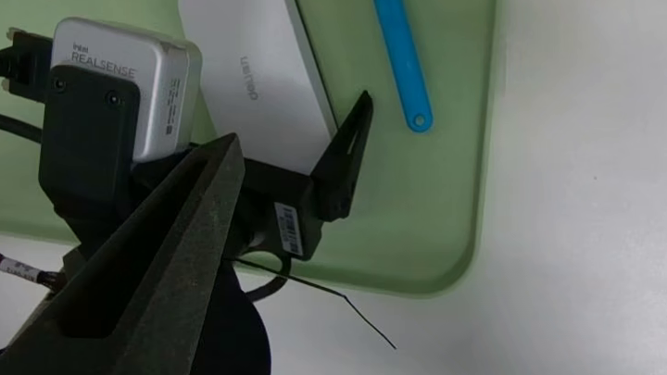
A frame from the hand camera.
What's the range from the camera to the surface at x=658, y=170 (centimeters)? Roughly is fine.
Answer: 29 centimeters
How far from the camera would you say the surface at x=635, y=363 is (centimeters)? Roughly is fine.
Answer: 30 centimeters
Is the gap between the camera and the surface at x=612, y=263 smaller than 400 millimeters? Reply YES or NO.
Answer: YES
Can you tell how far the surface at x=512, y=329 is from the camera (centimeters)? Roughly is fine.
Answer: 32 centimeters
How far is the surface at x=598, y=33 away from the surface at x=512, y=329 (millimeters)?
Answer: 164 millimeters
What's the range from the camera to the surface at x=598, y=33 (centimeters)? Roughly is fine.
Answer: 29 centimeters
